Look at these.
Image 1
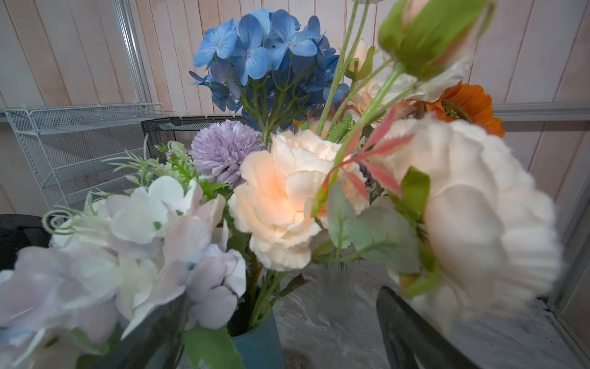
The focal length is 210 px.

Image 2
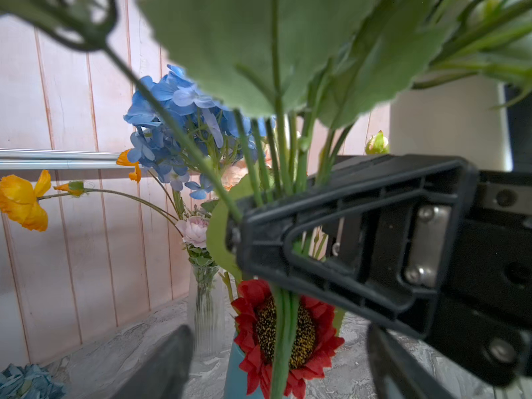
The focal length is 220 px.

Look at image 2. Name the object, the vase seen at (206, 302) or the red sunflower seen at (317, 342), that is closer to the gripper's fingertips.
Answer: The red sunflower.
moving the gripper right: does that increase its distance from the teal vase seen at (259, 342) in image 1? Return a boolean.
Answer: True
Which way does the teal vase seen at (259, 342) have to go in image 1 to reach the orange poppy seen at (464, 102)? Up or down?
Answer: Up.
